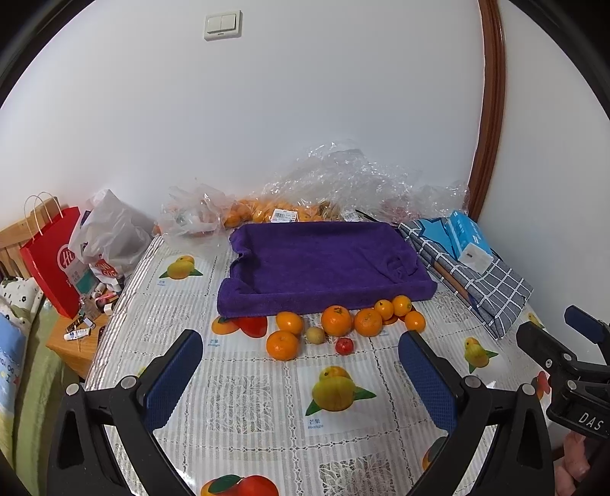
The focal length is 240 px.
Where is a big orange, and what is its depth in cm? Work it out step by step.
Position in the image: (335, 321)
Endpoints: (320, 321), (352, 321)
Size in the image = 352 − 320 = 32 px
True size ≈ 4.3 cm
Depth = focal length × true size / size in the image = 240 × 4.3 / 32 = 32.2 cm
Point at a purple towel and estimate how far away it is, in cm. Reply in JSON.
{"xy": [299, 267], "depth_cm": 42.8}
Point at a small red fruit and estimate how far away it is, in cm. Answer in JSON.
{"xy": [344, 347], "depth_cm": 28.8}
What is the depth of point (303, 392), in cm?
25.2
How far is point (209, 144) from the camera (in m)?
0.507
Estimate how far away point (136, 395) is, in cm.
5.7
